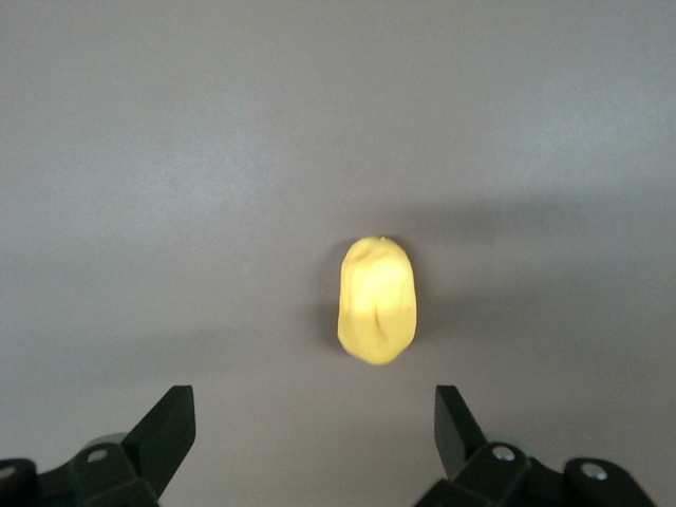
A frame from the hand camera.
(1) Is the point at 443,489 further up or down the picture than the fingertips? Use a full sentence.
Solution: In the picture, the point at 443,489 appears further down.
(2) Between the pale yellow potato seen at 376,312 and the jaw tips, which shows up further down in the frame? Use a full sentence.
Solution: In the frame, the jaw tips appear further down.
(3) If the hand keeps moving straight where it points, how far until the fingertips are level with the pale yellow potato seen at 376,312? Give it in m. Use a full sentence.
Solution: Only counting the approach direction, the pale yellow potato seen at 376,312 is forward of the fingertip plane by 0.116 meters.
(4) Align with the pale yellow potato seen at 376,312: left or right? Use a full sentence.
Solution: For alignment with the pale yellow potato seen at 376,312, the direction of travel is right.
